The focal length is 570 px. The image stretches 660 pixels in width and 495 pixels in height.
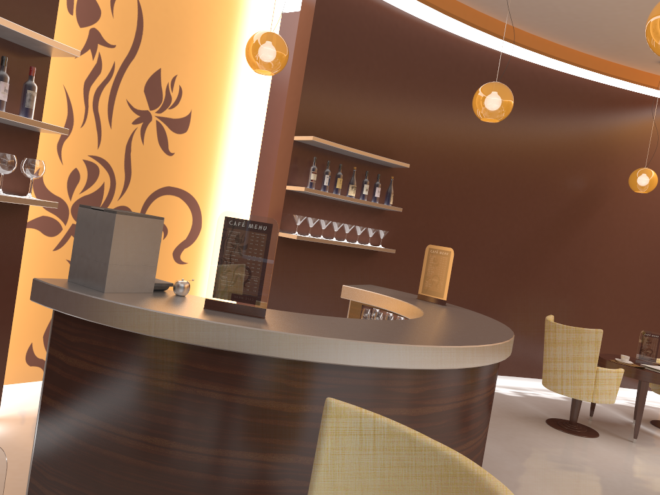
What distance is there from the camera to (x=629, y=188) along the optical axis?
7175 mm

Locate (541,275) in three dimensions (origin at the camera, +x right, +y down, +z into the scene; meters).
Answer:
(2.56, 0.34, 6.94)

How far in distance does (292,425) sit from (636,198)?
653 centimetres

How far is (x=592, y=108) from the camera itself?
22.8ft

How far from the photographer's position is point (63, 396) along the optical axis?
2352mm

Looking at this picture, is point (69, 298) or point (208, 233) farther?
point (208, 233)

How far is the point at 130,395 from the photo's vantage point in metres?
2.23

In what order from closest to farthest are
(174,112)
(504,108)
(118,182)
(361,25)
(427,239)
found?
(504,108), (118,182), (174,112), (361,25), (427,239)

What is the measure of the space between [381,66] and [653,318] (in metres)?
4.85

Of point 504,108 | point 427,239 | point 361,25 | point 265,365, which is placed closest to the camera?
point 265,365

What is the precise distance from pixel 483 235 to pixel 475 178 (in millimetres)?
668

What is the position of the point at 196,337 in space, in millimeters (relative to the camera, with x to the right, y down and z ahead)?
(-495, 334, 2125)

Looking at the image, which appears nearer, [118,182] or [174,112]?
[118,182]

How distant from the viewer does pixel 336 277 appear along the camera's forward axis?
18.6 feet

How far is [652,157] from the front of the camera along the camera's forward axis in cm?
721

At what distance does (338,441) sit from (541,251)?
5.87 metres

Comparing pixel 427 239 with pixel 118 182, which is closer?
pixel 118 182

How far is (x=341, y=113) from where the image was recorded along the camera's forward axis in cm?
544

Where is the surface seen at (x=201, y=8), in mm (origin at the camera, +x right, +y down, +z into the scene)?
(-1134, -2105, 5039)

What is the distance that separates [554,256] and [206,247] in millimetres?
4200

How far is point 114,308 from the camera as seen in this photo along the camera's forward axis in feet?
7.19

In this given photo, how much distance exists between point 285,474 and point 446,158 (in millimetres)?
4702

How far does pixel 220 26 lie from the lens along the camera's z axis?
522cm
